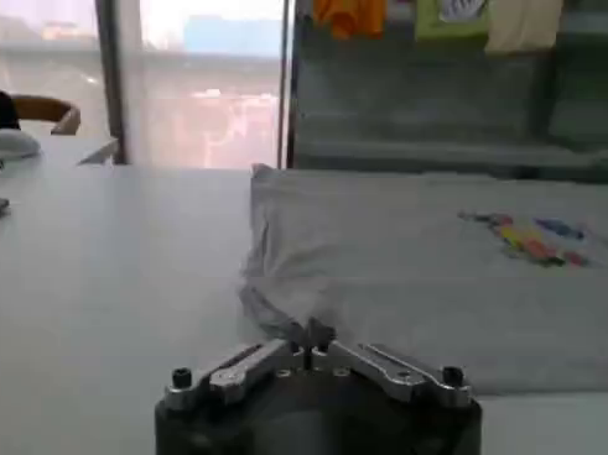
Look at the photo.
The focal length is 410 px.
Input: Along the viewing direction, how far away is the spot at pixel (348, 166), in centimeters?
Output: Its depth is about 155 cm.
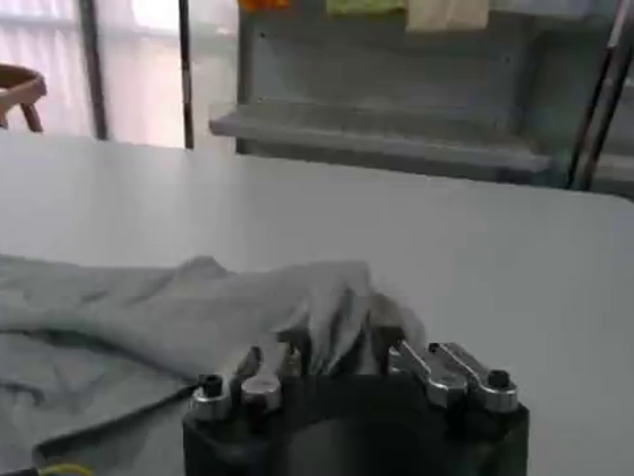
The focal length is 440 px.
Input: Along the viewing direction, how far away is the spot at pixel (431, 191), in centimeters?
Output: Its depth is about 57 cm.
